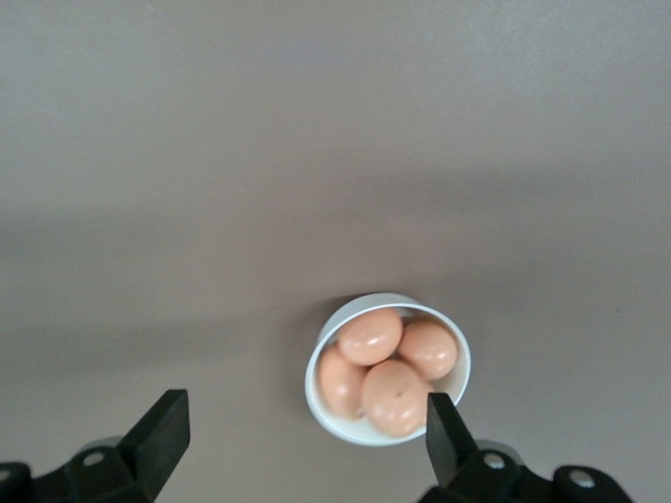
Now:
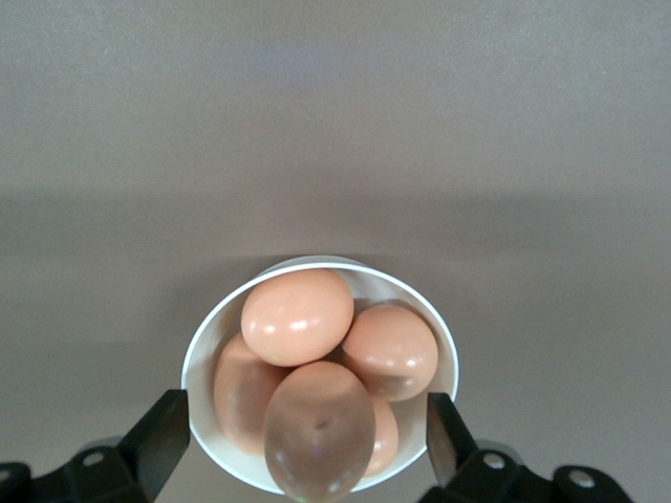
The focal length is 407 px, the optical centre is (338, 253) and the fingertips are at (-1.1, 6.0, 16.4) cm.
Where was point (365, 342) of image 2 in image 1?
[412, 345]
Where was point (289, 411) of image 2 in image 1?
[379, 389]
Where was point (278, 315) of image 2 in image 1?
[361, 337]
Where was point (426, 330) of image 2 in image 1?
[448, 336]
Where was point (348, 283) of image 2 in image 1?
[395, 310]
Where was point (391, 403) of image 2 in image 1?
[431, 381]
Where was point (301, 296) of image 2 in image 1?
[372, 324]
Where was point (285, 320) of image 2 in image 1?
[366, 339]
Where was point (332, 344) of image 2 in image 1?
[393, 349]
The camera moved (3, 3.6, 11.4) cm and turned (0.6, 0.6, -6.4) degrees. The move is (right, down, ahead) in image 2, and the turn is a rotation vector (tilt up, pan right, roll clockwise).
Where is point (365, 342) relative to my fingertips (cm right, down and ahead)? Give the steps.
Match in image 1: (412, 345)
Lens distortion: small
With the camera's turn undone = (412, 345) rotated by (-0.6, -0.6, 6.4) degrees = (397, 357)
Shift in x = 397 - 365 = 32 px
Pixels from centre = 397 - 338 = 59 px
Depth = (focal length · move right - pixels from centre · move ahead) / shift = (407 · 3 - 59 · 11.4) / 32 = (1221 - 672.6) / 32 = 548.4 / 32 = 17.1 cm
Right of the camera = (x - centre x) · depth / focal length = (365 - 338) · 17.1 / 407 = 1.1 cm
Down from the camera = (y - centre y) · depth / focal length = (342 - 253) · 17.1 / 407 = 3.7 cm
From the fingertips = (right, down, depth) - fingertips = (1.1, 3.7, 17.1) - (-1.1, 6.0, 16.4) = (2.2, -2.3, 0.7) cm
Is that point where the fingertips would close? no
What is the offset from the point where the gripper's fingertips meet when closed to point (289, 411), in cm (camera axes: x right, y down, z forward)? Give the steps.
Match in image 1: (379, 389)
Lens distortion: small
With the camera's turn undone = (379, 389) rotated by (-0.6, -0.6, 6.4) degrees = (359, 397)
Shift in x = 359 - 289 = 70 px
Pixels from centre = 359 - 338 = 21 px
Depth = (focal length · move right - pixels from centre · move ahead) / shift = (407 · 3 - 21 · 11.4) / 70 = (1221 - 239.4) / 70 = 981.6 / 70 = 14.0 cm
Right of the camera = (x - centre x) · depth / focal length = (289 - 338) · 14.0 / 407 = -1.7 cm
Down from the camera = (y - centre y) · depth / focal length = (411 - 253) · 14.0 / 407 = 5.4 cm
From the fingertips = (right, down, depth) - fingertips = (-1.7, 5.4, 14.0) - (-1.1, 6.0, 16.4) = (-0.6, -0.6, -2.4) cm
Is that point where the fingertips would close? yes
